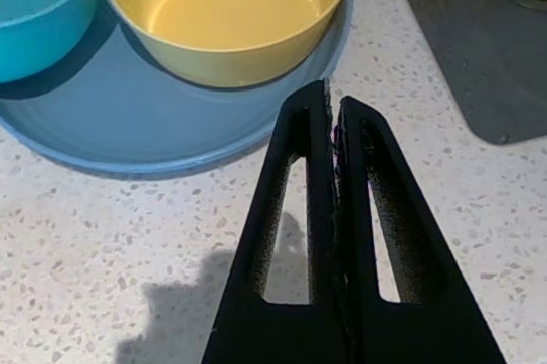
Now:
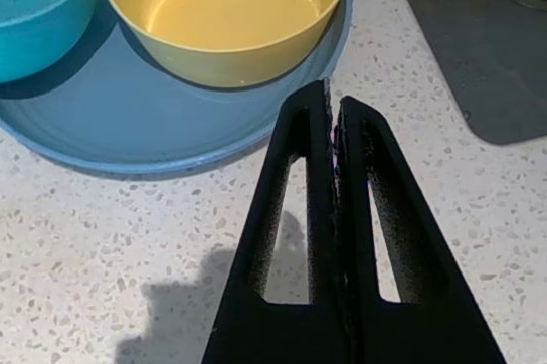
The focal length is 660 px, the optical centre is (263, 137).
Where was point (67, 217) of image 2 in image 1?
[68, 217]
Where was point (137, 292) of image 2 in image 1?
[138, 290]
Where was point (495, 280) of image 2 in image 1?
[494, 279]
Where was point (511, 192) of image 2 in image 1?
[510, 192]
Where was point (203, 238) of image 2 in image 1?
[204, 238]
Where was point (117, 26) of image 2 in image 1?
[117, 26]
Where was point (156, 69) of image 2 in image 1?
[156, 69]
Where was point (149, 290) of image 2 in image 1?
[150, 288]
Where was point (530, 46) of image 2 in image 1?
[530, 47]
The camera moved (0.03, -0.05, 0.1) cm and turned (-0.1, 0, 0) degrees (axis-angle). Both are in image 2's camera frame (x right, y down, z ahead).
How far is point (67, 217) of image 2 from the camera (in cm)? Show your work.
Match in image 1: (68, 217)
Lens distortion: small
Without the rotation = (68, 217) rotated by (0.1, 0, 0) degrees = (68, 216)
Disparity in x = 68 - 67 = 1 px, too small to triangulate
Depth by eye ≈ 29.6 cm
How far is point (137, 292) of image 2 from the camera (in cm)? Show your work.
Match in image 1: (138, 290)
Lens distortion: small
Without the rotation = (138, 290) rotated by (0.1, 0, 0) degrees = (138, 289)
Disparity in y = 289 - 292 = -3 px, too small to triangulate
Depth by eye ≈ 28.0 cm
